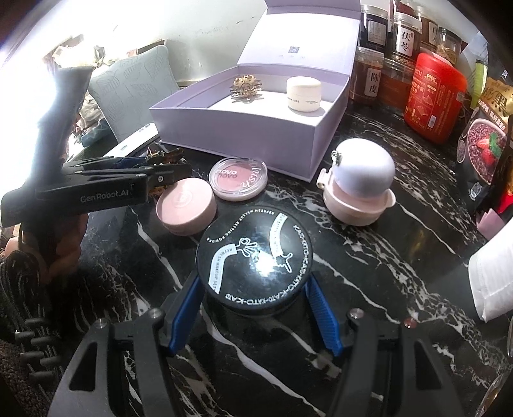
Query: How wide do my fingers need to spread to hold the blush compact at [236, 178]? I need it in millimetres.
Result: Just about 55mm.
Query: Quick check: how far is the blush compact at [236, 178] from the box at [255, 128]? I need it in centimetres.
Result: ~5.0cm
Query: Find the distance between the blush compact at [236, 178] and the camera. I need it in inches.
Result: The depth is 7.0in.
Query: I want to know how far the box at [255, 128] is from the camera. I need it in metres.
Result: It's about 0.163m away.
